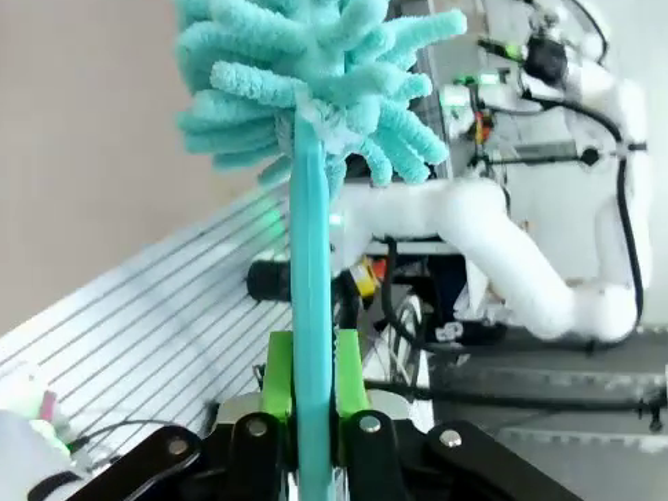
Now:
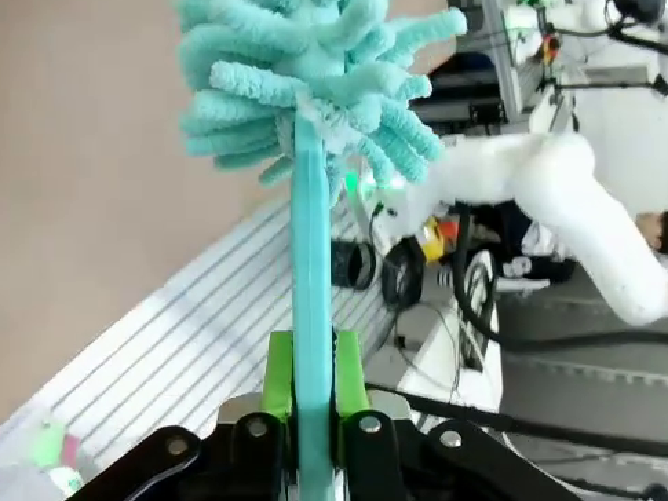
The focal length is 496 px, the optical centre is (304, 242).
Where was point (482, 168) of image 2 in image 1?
[408, 207]
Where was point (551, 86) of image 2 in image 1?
[483, 162]
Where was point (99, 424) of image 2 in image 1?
[75, 388]
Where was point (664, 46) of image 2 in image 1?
[567, 102]
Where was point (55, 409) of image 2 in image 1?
[41, 366]
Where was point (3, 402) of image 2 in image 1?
[20, 315]
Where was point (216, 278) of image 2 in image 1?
[181, 280]
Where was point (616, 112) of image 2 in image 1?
[547, 188]
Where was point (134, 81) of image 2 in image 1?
[146, 93]
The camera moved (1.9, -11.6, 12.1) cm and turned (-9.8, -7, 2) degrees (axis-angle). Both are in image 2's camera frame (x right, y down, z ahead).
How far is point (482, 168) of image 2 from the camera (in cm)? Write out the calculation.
In image 1: (408, 207)
Lens distortion: too large to triangulate
Estimated depth ≈ 77.5 cm
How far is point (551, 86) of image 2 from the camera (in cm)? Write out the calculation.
In image 1: (483, 162)
Lens distortion: too large to triangulate
Estimated depth ≈ 204.9 cm
